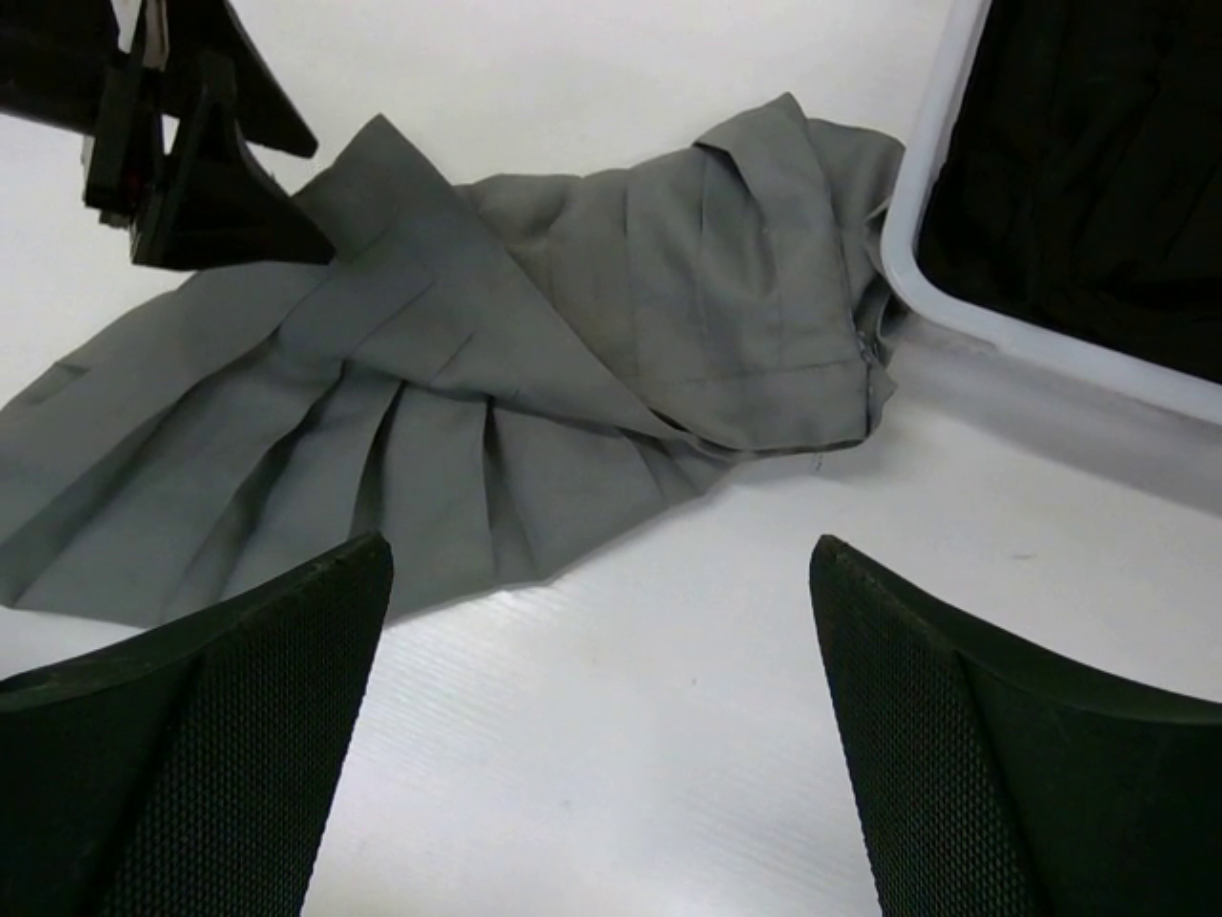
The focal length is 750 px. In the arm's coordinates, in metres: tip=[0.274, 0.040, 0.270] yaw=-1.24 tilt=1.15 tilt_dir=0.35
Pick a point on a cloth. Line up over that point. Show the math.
Cloth: pixel (524, 363)
Spot straight below the gripper: (636, 625)
Gap right in the picture ~ -0.055 m
Gap up in the picture ~ 0.126 m
Picture right, in the arm's axes = (cos(yaw), sin(yaw)) = (cos(-1.24), sin(-1.24)) = (0.325, -0.946)
Picture up, in the arm's axes = (-sin(yaw), cos(yaw)) = (0.946, 0.325)
Move = gap right * picture right + gap up * picture up = -0.055 * (0.325, -0.946) + 0.126 * (0.946, 0.325) = (0.101, 0.093) m
Target = tip + move = (0.274, 0.040) + (0.101, 0.093) = (0.375, 0.133) m
Distance to move = sqrt(0.101**2 + 0.093**2) = 0.137 m
Lined up already (within 0.02 m)? 0.137 >= 0.02, so no
